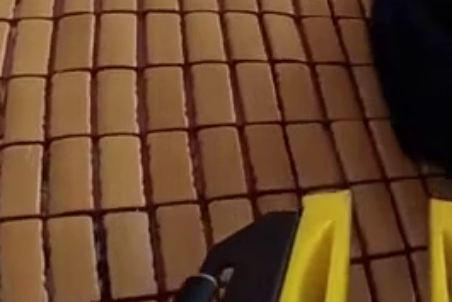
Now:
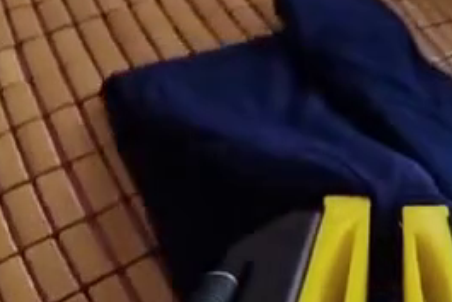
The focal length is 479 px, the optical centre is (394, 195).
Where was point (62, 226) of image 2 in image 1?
[267, 12]
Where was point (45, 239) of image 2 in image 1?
[246, 15]
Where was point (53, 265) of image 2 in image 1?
[247, 36]
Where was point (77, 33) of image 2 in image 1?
out of view
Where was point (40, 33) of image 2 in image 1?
out of view
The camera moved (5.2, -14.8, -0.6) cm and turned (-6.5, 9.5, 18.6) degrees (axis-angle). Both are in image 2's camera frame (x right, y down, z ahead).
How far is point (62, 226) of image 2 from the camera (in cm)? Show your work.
Match in image 1: (267, 12)
Lens distortion: too large to triangulate
Depth: about 30.3 cm
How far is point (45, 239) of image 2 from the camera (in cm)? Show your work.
Match in image 1: (246, 15)
Lens distortion: too large to triangulate
Depth: about 29.5 cm
